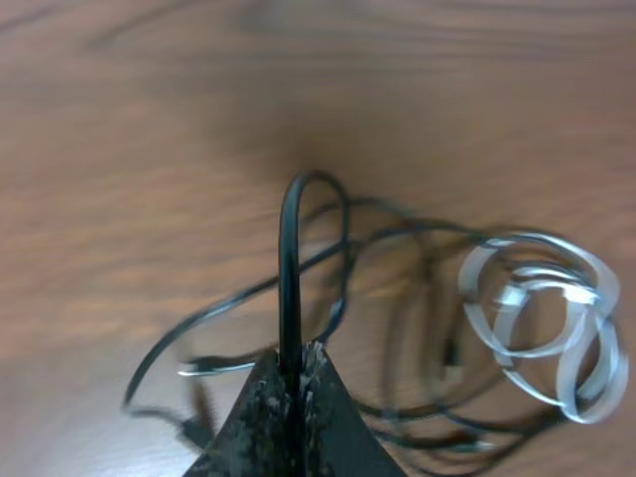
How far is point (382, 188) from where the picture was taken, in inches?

15

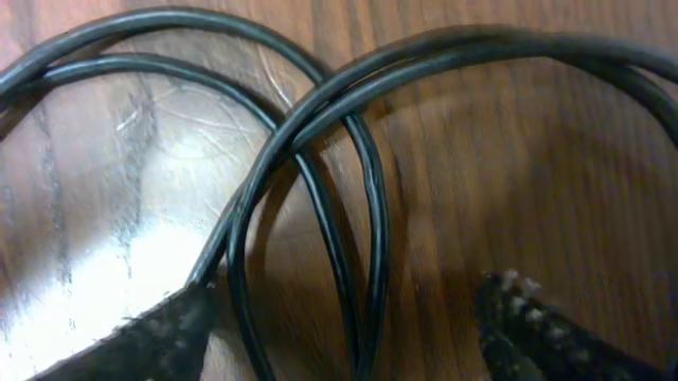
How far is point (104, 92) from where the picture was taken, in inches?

4

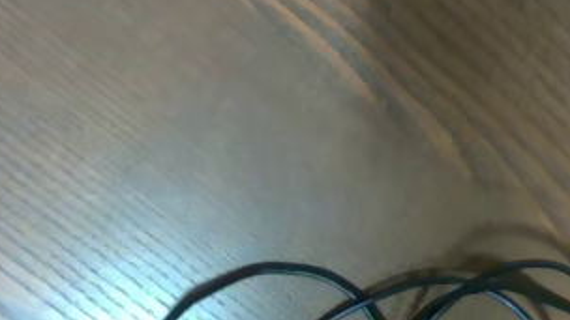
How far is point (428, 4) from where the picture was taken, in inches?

12

